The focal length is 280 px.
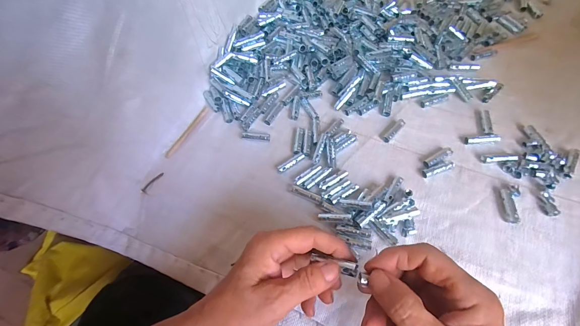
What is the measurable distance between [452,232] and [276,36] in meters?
0.39

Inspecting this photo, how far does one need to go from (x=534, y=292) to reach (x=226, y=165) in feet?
1.20

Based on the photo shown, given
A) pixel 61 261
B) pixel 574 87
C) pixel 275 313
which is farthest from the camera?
pixel 61 261

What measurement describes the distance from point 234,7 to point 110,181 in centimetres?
31.7

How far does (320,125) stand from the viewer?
1.291 ft

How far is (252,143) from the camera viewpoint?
1.274 feet

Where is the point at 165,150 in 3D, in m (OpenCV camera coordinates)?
(-0.176, -0.018, 0.395)

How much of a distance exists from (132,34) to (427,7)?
1.593ft

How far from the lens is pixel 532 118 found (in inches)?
14.95

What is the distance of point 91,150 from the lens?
312 mm

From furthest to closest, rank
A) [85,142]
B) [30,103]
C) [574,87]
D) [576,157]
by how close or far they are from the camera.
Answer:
[574,87] → [576,157] → [85,142] → [30,103]

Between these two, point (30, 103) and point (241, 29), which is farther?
point (241, 29)

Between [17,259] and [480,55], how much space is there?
5.249 ft

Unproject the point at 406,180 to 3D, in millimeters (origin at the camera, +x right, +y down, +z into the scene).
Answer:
(144, 22, 346)

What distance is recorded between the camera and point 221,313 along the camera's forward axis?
0.20 meters

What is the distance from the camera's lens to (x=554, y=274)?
11.26 inches

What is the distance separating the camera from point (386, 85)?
41.3 cm

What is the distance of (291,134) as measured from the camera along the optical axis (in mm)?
392

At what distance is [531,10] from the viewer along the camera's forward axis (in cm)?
48.2

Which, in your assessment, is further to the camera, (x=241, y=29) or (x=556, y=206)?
(x=241, y=29)

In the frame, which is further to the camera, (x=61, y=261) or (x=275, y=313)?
(x=61, y=261)

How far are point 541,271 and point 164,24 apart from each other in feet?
1.62

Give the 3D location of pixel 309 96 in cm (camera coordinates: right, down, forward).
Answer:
(2.9, -9.8, 41.4)
